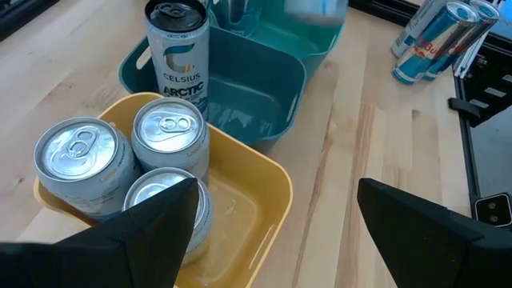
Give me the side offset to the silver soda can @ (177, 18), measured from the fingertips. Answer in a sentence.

For the fingers to line up with the silver soda can @ (177, 18), the hand should shift 3.3 inches left.

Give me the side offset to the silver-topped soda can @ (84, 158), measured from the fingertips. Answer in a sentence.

For the fingers to line up with the silver-topped soda can @ (84, 158), the hand should shift 5.4 inches left.

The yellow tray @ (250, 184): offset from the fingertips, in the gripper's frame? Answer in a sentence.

In the gripper frame, the offset from the fingertips to the yellow tray @ (250, 184) is 0.8 inches left, 3.5 inches down and 6.8 inches forward.

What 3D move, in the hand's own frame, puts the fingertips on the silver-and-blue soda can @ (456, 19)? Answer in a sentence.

In the gripper frame, the offset from the fingertips to the silver-and-blue soda can @ (456, 19) is 10.9 inches right, 4.0 inches up and 12.6 inches forward.

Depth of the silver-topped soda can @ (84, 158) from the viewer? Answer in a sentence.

The silver-topped soda can @ (84, 158) sits 7.4 inches from the camera.

